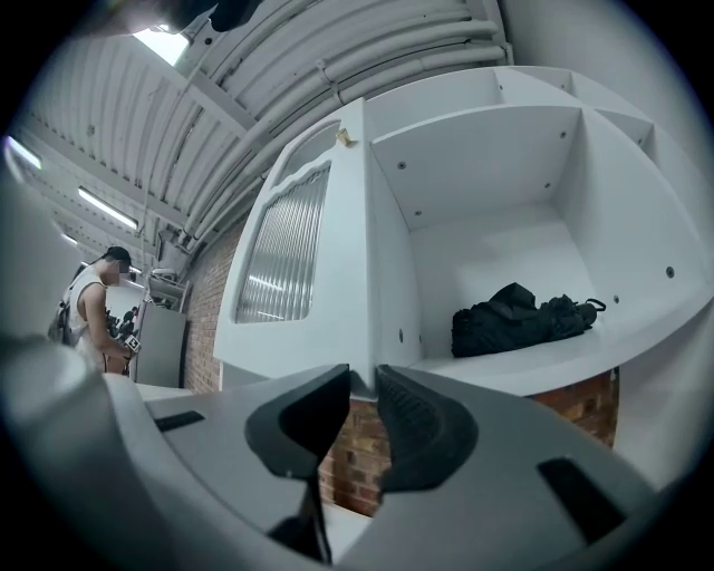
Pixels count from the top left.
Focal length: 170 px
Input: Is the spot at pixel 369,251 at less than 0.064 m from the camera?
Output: no
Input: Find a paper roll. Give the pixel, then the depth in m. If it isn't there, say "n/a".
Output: n/a
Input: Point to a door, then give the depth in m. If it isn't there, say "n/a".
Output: 291,269, 0.201 m
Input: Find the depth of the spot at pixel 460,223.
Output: approx. 0.353 m
